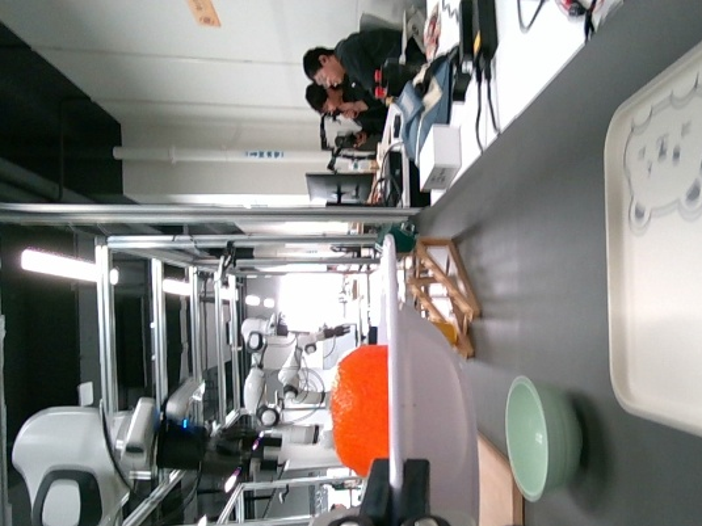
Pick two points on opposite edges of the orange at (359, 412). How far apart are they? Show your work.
True span ~ 5.9 cm
Opposite edges: (358, 347), (360, 475)
Span in pixels = sqrt((360 - 358)**2 + (475 - 347)**2) = 128 px
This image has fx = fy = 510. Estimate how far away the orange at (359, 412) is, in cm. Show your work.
Depth = focal length * true span / span in pixels = 510 * 5.9 / 128 = 23.5 cm
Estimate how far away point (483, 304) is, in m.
0.939
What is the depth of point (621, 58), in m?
0.468
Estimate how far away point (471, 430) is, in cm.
19.2
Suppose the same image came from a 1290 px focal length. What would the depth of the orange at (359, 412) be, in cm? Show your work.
Depth = focal length * true span / span in pixels = 1290 * 5.9 / 128 = 59.5 cm
